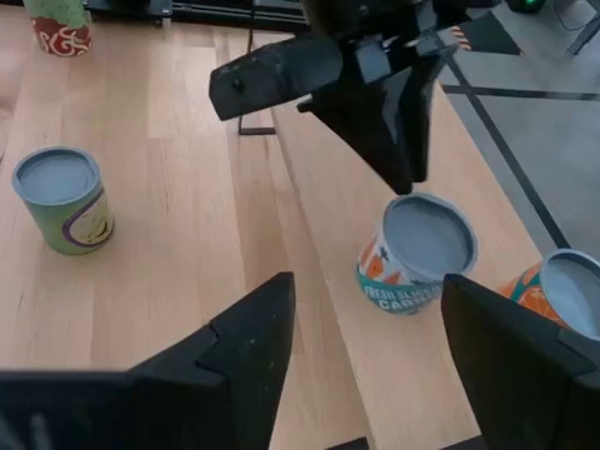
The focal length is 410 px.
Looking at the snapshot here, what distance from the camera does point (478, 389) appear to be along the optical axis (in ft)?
0.269

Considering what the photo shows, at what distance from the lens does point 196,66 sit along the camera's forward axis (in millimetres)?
594

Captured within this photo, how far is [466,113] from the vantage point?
2.098 m

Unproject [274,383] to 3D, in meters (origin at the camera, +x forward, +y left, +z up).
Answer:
(0.085, 0.005, -0.033)

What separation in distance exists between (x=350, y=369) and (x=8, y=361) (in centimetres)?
29.0

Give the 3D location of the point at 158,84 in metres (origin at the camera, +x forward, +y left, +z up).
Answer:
(0.560, 0.191, 0.190)

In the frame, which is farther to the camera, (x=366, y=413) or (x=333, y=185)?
(x=333, y=185)

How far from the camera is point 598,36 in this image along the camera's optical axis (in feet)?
9.693

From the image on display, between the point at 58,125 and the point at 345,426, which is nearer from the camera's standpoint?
the point at 345,426

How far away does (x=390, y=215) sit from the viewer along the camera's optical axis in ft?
0.830

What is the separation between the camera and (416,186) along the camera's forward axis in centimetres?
34.7

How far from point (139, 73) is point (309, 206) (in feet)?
1.272

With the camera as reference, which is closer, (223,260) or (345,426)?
(345,426)

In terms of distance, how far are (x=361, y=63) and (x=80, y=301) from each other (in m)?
0.342

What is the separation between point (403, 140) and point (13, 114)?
0.479m

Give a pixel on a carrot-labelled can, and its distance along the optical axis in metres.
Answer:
(411,270), 0.234 metres

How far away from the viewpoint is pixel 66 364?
35.9 cm

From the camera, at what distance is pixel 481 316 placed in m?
0.079
